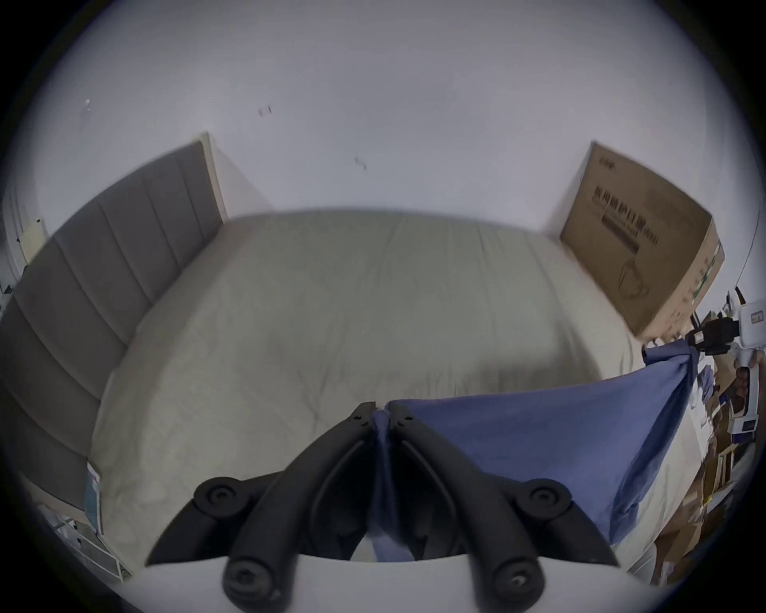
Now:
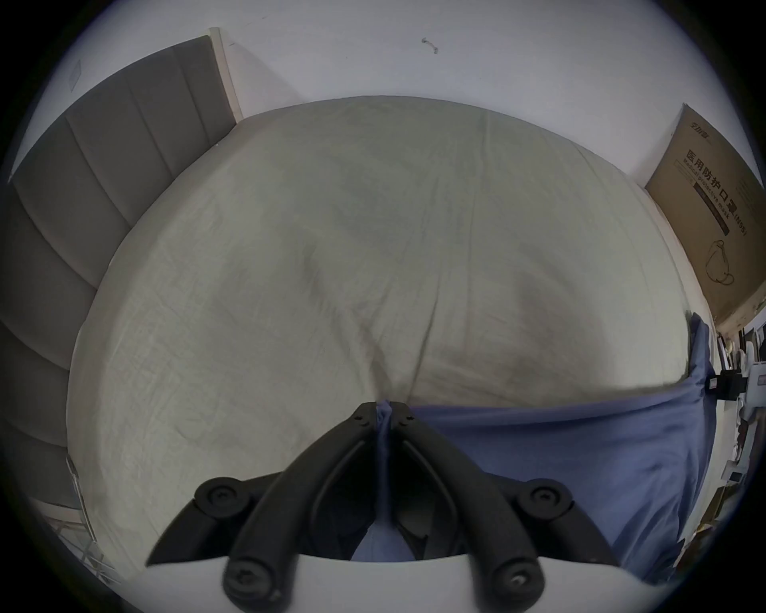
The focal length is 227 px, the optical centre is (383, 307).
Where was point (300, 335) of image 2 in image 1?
[278, 380]
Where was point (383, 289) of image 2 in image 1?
[312, 361]
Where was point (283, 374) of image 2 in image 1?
[271, 395]
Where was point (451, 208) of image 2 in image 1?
[348, 317]
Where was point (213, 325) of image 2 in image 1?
[237, 376]
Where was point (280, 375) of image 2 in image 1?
[270, 395]
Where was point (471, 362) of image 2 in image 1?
[346, 388]
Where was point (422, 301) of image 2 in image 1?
[327, 365]
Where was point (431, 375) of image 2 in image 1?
[328, 393]
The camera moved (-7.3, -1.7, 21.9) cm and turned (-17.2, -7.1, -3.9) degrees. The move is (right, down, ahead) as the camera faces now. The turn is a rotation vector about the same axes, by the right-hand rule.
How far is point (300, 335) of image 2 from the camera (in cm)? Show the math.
In image 1: (278, 380)
Lens distortion: too large to triangulate
Estimated depth: about 14.1 cm
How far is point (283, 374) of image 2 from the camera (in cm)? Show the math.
In image 1: (271, 395)
Lens distortion: too large to triangulate
Estimated depth: about 12.9 cm
